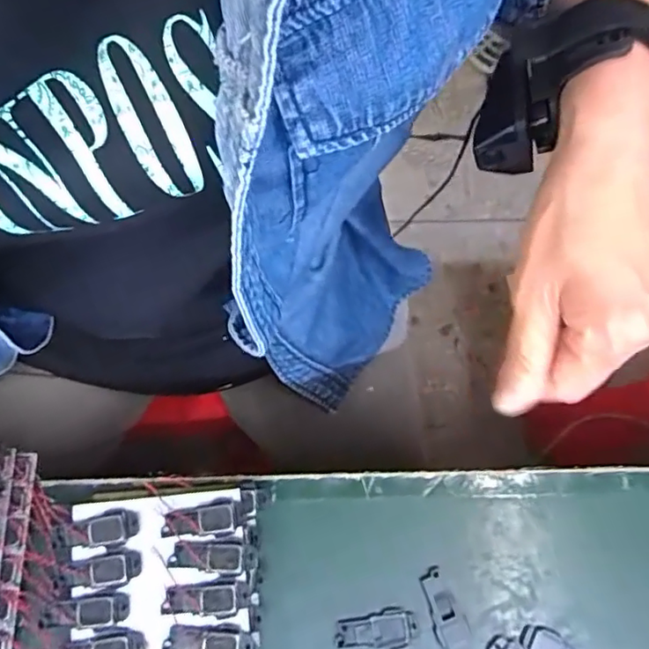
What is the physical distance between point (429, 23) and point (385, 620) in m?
0.261

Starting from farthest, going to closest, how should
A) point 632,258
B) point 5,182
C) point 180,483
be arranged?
point 180,483, point 632,258, point 5,182

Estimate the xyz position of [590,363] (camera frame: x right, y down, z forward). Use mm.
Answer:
(113, 16, 246)

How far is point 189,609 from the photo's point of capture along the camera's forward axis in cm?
26.1

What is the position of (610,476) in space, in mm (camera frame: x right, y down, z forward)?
(152, 81, 308)

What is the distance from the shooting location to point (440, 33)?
183 millimetres

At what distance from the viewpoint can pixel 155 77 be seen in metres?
0.175

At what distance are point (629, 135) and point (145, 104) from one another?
19.9 centimetres

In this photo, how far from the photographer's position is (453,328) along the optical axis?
42.17 inches

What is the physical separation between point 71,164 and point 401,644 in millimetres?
259

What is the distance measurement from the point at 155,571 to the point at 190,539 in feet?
0.072

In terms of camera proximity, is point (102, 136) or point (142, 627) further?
point (142, 627)

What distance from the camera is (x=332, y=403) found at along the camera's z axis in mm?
489

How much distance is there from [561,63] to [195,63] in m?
0.189

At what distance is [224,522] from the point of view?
0.273 metres

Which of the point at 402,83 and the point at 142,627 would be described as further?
the point at 142,627

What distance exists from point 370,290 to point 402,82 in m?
0.300

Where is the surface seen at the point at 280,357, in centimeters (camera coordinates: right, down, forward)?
(-3.1, 2.3, 40.3)

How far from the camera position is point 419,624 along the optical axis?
0.283 m

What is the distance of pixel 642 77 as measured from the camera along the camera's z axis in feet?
0.828

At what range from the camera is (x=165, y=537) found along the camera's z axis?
0.890ft

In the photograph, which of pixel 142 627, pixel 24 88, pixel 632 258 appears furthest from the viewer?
pixel 142 627

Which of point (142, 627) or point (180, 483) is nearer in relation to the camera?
point (142, 627)
